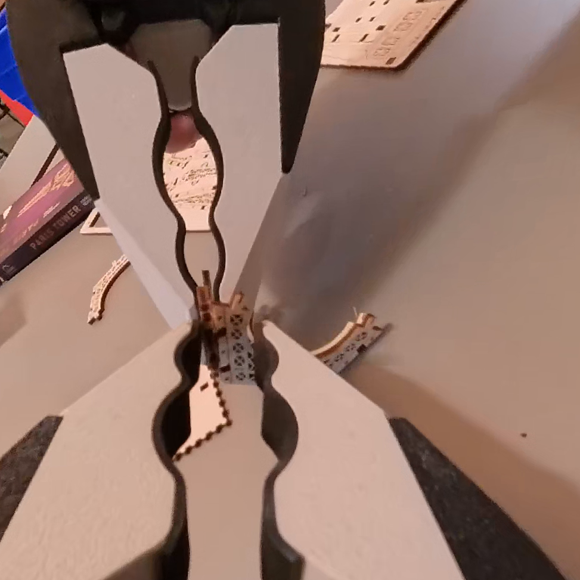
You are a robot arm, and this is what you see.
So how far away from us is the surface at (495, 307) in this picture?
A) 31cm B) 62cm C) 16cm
C)
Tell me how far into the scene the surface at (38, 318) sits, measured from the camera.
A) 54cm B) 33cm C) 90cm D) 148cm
B)
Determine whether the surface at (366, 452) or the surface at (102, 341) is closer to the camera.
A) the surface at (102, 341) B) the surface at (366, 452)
B)
